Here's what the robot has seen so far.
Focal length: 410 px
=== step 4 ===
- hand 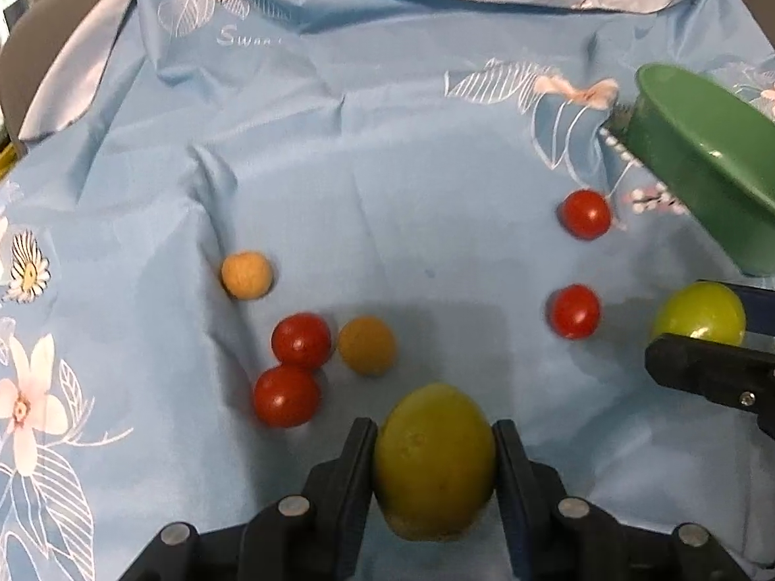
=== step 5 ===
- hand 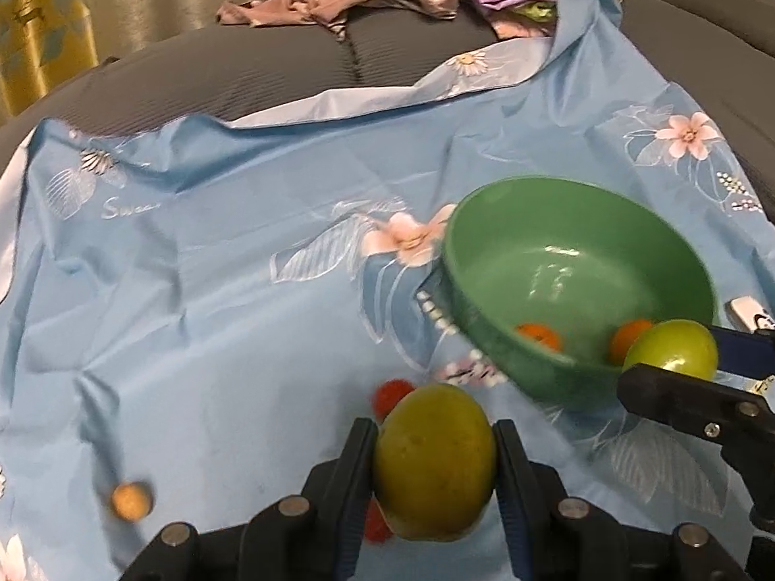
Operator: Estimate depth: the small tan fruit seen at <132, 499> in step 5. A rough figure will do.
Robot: 19 cm, roughly.
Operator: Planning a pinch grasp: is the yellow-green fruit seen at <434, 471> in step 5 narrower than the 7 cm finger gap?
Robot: Yes.
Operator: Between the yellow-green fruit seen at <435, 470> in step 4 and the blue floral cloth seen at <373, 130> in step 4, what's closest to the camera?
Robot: Going with the yellow-green fruit.
